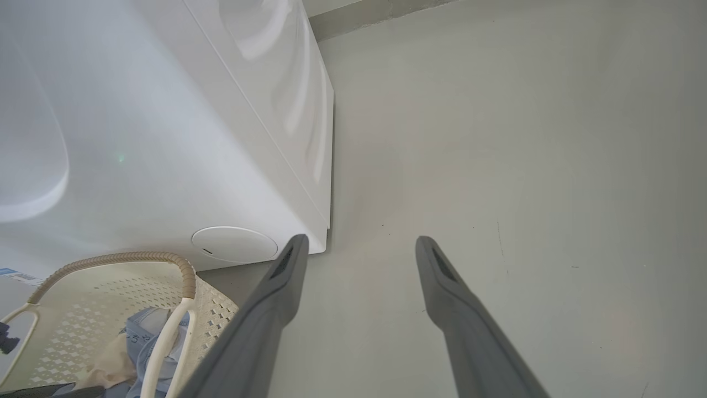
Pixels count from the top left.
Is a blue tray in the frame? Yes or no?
no
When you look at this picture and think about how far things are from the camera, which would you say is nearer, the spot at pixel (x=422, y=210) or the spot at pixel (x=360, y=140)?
That would be the spot at pixel (x=422, y=210).
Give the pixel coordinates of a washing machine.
(x=165, y=139)
